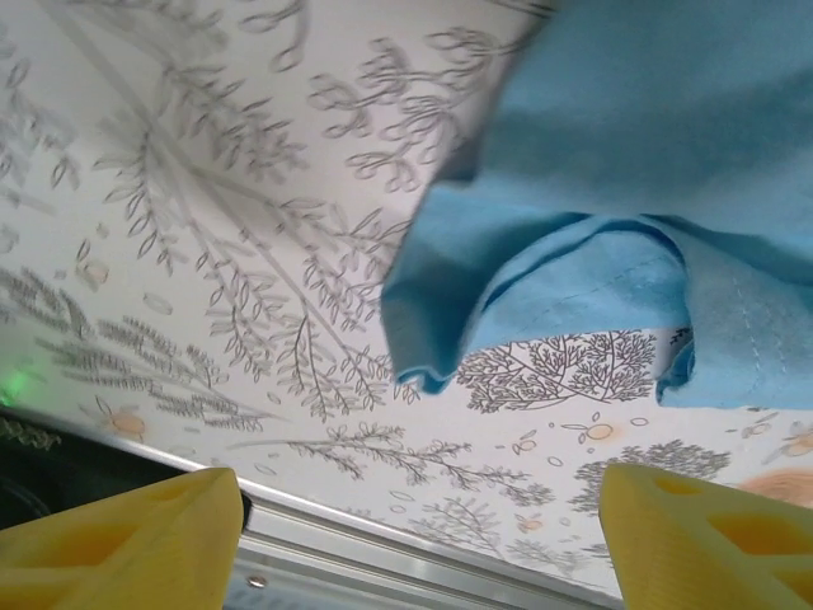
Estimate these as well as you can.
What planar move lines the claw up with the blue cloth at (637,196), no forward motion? The alignment correction needed for the blue cloth in the gripper's own frame is 4.6 cm to the right and 4.7 cm up.
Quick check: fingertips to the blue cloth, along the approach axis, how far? The blue cloth lies ahead of the gripper tips, along the gripper axis, by 3.5 cm.
